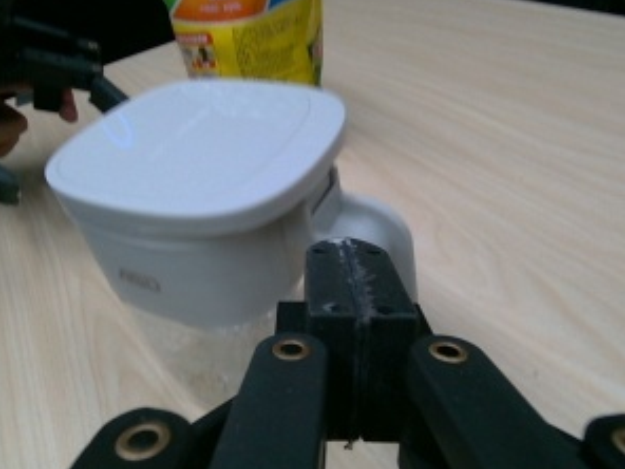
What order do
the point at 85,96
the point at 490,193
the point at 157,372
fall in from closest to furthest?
1. the point at 157,372
2. the point at 490,193
3. the point at 85,96

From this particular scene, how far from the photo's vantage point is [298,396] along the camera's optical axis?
60mm

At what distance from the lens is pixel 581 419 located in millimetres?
175

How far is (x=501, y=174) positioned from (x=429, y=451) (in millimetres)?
258

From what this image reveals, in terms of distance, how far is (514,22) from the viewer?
1.574 ft

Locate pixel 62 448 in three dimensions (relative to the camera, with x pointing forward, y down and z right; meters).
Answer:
(0.189, 0.091, -0.106)

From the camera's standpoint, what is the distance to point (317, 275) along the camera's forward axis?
0.091m

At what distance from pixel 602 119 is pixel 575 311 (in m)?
0.182

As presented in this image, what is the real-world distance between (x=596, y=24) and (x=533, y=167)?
26.0 centimetres

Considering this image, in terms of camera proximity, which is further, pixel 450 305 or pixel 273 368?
pixel 450 305

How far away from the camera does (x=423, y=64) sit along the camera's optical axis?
1.410 feet

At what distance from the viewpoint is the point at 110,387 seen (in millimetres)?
209

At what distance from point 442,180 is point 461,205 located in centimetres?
2.8

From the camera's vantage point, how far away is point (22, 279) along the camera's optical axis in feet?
0.895

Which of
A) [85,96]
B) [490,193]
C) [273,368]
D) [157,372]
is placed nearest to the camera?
[273,368]

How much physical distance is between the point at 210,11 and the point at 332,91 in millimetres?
163

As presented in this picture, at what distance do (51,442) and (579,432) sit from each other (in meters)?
0.213

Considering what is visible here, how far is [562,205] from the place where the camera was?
265 millimetres

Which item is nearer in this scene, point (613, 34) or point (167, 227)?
point (167, 227)

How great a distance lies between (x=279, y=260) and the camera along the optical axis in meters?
0.121

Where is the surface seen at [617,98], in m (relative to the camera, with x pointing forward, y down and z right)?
(0.345, -0.100, 0.225)

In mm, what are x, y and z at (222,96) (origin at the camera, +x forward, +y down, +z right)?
(160, -48, -31)

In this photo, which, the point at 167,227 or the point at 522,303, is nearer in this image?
the point at 167,227
